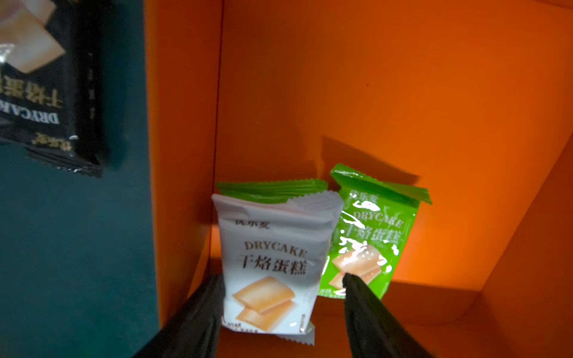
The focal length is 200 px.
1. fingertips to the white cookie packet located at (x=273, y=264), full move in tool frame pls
left 5 mm / up 16 mm / back 1 mm
